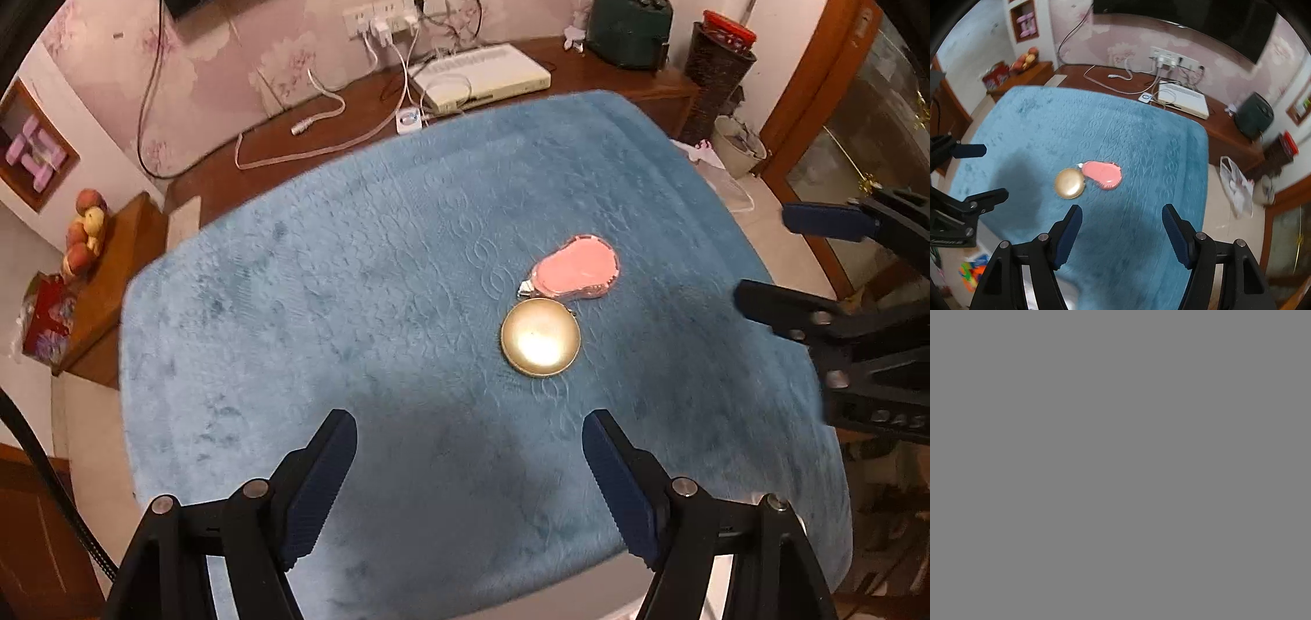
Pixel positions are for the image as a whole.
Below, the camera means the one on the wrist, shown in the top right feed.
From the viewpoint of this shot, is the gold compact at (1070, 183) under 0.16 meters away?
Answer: no
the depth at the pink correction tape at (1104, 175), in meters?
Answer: 0.235 meters
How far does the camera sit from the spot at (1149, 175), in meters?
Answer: 0.256 meters
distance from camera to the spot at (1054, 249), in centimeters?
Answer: 6.2 centimeters
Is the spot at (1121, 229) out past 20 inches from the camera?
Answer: no
